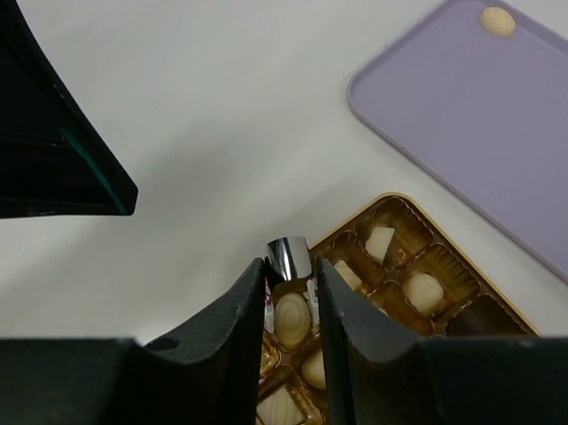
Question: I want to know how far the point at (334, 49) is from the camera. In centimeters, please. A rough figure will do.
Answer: 40 cm.

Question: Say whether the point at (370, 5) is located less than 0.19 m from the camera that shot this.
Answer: no

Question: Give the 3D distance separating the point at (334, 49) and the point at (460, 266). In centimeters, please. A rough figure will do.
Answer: About 26 cm apart.

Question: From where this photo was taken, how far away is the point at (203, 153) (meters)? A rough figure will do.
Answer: Somewhere near 0.35 m.

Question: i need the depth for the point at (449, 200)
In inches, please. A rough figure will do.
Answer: The depth is 13 in.

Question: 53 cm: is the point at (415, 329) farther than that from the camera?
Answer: no

